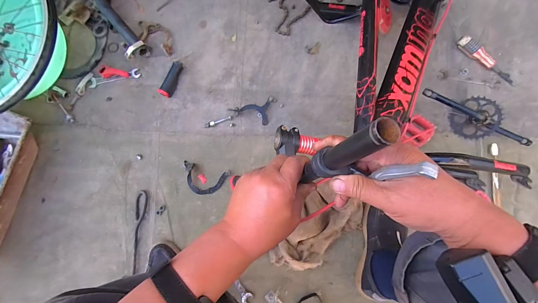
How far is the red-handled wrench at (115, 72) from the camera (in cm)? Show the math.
Edge pixels: (98, 71), (140, 72)
Actual size across the line of sight ≈ 11.9 cm
Size in the image = √((140 − 98)² + (72 − 71)²) = 42 px
Focal length ≈ 250 px
Depth = focal length × actual size ÷ size in the image = 250 × 11.9 ÷ 42 = 70.8 cm
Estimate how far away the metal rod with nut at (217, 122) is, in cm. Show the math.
Edge pixels: (203, 126), (234, 118)
Actual size across the line of sight ≈ 8.7 cm
Size in the image = √((234 − 203)² + (126 − 118)²) = 32 px
Depth = focal length × actual size ÷ size in the image = 250 × 8.7 ÷ 32 = 68.0 cm
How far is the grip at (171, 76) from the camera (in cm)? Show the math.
Edge pixels: (181, 62), (163, 95)
Actual size across the line of sight ≈ 10.7 cm
Size in the image = √((181 − 163)² + (95 − 62)²) = 38 px
Depth = focal length × actual size ÷ size in the image = 250 × 10.7 ÷ 38 = 70.4 cm
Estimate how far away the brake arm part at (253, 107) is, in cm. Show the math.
Edge pixels: (227, 109), (275, 99)
Actual size across the line of sight ≈ 13.6 cm
Size in the image = √((275 − 227)² + (109 − 99)²) = 49 px
Depth = focal length × actual size ÷ size in the image = 250 × 13.6 ÷ 49 = 69.4 cm
